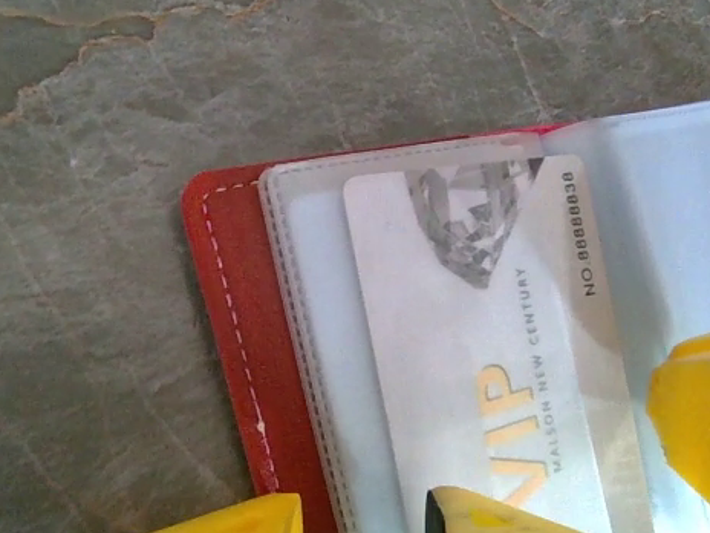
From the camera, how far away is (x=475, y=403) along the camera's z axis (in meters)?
0.104

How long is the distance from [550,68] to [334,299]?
0.082 m

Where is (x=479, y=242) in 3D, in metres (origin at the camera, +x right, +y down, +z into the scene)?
(0.022, -0.004, 0.109)

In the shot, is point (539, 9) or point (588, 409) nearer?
point (588, 409)

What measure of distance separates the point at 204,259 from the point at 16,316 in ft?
0.092

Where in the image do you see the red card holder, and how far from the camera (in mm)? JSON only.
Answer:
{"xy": [233, 326], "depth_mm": 94}

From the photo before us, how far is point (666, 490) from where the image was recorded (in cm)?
11.9

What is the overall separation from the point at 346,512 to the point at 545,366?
46 millimetres

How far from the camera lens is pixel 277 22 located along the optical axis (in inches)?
4.41

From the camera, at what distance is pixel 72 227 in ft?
0.298

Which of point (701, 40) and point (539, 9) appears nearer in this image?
point (539, 9)

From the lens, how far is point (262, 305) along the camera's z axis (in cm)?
9.4

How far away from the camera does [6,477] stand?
0.267 ft

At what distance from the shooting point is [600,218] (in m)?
0.124

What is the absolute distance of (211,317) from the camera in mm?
93

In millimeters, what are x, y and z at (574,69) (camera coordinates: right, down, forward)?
(51, -46, 143)

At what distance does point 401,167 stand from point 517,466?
0.057 m

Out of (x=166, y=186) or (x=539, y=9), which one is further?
(x=539, y=9)
